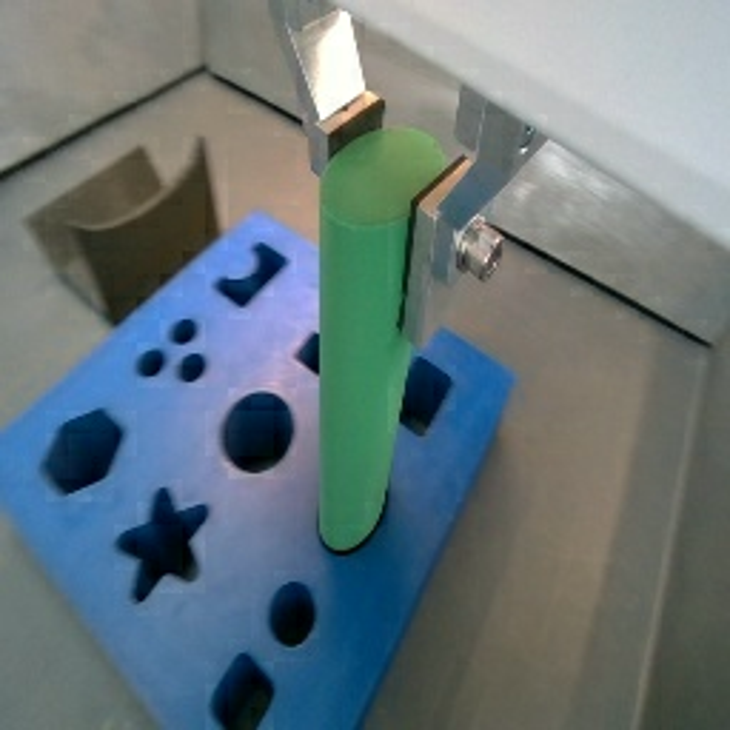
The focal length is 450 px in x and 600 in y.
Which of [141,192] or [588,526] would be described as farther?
[141,192]

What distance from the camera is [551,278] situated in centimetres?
41.5

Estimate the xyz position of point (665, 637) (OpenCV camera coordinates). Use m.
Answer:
(0.175, 0.114, 0.250)

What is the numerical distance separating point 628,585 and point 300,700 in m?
0.207

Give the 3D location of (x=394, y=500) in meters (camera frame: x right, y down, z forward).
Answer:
(0.021, 0.053, 0.240)

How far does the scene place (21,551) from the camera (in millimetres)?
269

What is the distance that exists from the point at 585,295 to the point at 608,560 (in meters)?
0.196

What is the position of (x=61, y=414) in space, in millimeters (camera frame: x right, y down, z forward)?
(-174, 21, 260)

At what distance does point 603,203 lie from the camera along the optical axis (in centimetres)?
40.0

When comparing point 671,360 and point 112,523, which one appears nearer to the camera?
point 112,523

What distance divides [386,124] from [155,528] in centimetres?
39.5

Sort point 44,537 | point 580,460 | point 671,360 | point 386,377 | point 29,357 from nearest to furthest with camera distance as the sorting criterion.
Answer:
point 386,377
point 44,537
point 580,460
point 29,357
point 671,360

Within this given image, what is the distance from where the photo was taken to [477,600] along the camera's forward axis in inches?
10.40

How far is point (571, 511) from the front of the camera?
295 millimetres

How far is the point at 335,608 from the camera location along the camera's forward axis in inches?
8.29

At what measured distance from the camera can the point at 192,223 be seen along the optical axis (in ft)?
1.302

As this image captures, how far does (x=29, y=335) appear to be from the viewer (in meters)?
0.356

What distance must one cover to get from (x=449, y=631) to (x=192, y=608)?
14.1 centimetres

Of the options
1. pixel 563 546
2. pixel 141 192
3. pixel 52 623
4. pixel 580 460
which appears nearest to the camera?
pixel 52 623

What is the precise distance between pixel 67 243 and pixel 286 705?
35.8 centimetres

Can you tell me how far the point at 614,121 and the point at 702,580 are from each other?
0.876 ft

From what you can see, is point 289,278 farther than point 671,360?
No

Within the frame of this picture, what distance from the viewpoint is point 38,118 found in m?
0.474
